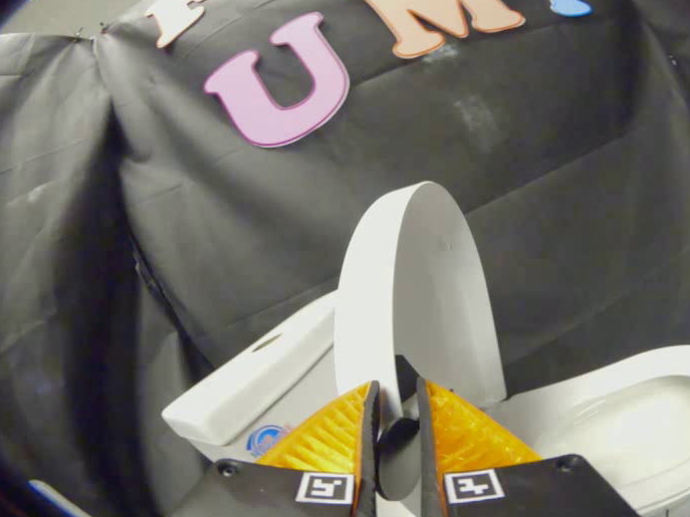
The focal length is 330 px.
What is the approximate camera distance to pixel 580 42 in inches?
17.28

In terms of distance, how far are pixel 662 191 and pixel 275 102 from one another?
2.954ft

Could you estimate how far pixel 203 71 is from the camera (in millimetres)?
572

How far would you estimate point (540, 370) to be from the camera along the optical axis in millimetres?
610

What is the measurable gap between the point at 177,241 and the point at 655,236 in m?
1.08

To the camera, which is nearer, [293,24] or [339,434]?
[339,434]

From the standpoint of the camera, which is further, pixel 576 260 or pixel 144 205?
pixel 144 205

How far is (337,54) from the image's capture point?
52.0 cm

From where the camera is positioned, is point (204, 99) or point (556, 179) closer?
point (556, 179)

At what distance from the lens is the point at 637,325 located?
0.56 meters

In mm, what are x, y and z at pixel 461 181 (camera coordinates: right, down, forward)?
(208, -163, 556)

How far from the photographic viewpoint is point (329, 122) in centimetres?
56.2

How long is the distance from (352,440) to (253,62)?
2.383ft

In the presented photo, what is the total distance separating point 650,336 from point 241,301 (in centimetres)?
100.2

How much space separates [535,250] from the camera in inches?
22.12

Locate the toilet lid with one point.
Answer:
(412, 283)

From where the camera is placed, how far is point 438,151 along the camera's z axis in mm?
550

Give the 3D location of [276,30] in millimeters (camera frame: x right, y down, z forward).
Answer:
(-174, -538, 519)
